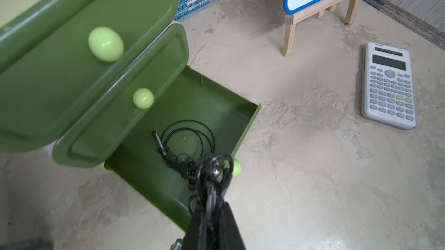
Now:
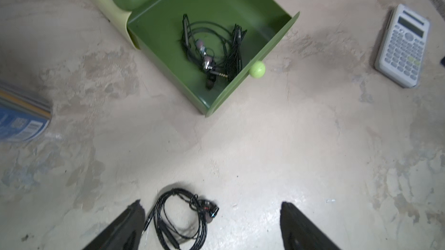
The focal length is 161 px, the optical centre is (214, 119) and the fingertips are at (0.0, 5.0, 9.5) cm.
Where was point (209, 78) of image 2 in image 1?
[190, 182]
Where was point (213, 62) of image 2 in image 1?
[191, 163]
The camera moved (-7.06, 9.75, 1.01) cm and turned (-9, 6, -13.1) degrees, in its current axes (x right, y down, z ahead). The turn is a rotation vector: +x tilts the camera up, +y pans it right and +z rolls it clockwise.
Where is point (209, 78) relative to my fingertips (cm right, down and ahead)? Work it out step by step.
In image 1: (190, 182)
Lens distortion: small, but non-square pixels can throw off triangulation
Depth ~ 24.9 cm
Right of the camera ~ -0.7 cm
Down from the camera ~ -5.9 cm
Offset = (right, down, depth) - fingertips = (-0.7, -5.9, 24.9) - (0.0, 5.0, 9.5) = (-0.7, -10.9, 15.4) cm
Is that point where the fingertips would close? no
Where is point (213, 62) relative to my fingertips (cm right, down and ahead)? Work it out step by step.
In image 1: (191, 163)
Lens distortion: small, but non-square pixels can throw off triangulation
Depth ~ 25.0 cm
Right of the camera ~ 0.0 cm
Down from the camera ~ -8.3 cm
Offset = (right, down, depth) - fingertips = (0.0, -8.3, 25.0) - (0.0, 5.0, 9.5) = (0.0, -13.3, 15.5) cm
Is that point where the fingertips would close? no
